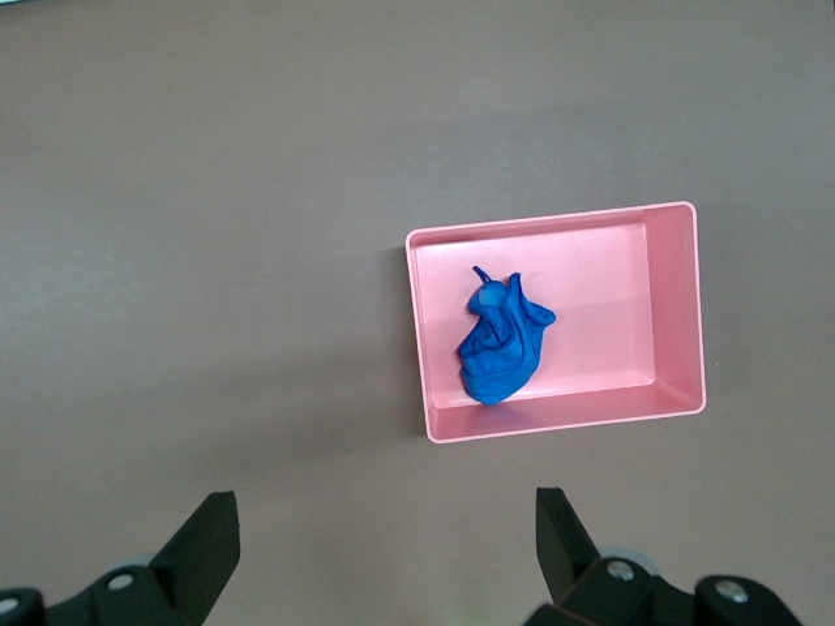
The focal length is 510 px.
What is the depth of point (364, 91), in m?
0.624
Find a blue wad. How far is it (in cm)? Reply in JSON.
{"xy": [500, 352], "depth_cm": 62.2}
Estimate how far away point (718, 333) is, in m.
0.661
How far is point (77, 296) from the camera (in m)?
0.646
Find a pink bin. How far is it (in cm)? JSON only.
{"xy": [616, 273], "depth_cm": 65.2}
